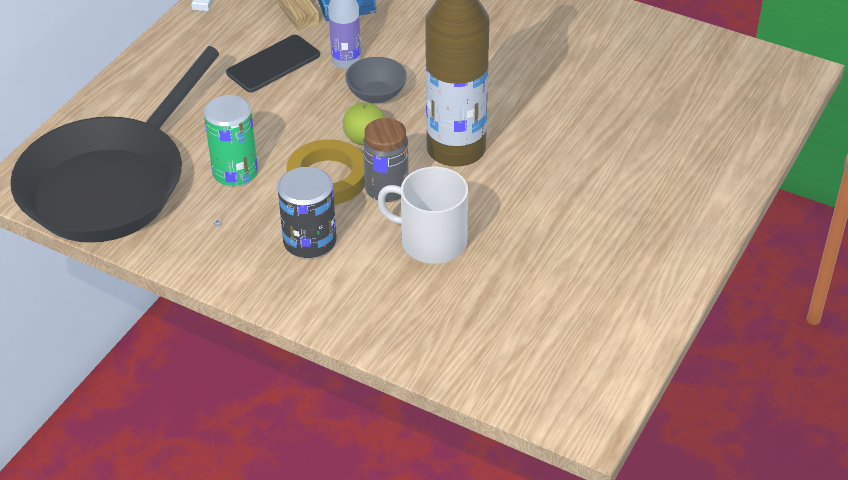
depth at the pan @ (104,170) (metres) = 2.22
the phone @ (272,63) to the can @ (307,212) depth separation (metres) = 0.36
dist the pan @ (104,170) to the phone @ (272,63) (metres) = 0.33
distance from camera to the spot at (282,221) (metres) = 2.07
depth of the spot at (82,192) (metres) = 2.19
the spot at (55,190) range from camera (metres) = 2.19
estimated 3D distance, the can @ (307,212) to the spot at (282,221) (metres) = 0.06
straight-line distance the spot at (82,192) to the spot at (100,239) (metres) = 0.11
